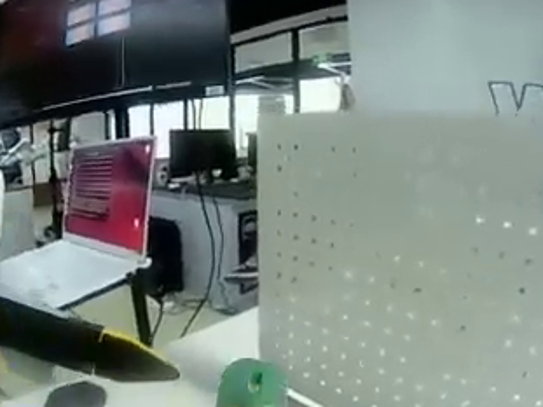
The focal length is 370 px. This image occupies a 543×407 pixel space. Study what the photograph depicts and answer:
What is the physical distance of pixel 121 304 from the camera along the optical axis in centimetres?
225.6

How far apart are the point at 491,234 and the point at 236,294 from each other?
2310 mm

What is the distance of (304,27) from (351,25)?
1.209 meters

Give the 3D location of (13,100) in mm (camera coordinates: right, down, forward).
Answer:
(-570, -247, 659)

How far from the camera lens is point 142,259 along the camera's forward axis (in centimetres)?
67.3

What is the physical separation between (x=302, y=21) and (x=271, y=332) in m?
3.993

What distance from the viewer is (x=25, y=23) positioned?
623 mm

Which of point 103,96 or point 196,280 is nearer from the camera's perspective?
point 103,96

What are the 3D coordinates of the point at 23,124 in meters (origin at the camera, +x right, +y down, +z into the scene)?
(-0.545, -0.189, 0.677)

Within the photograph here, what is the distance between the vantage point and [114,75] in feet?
1.991

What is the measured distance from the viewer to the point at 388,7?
2.528m

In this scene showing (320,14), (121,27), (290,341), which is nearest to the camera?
(290,341)

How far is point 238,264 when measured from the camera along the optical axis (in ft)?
7.888

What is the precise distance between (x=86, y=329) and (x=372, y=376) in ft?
1.043

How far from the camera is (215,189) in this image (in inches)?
108.34

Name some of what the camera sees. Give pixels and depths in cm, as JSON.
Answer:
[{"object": "pegboard mounting plate", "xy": [484, 296], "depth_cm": 28.2}]

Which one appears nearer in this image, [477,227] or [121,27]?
[477,227]

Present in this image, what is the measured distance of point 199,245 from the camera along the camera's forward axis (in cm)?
252.5
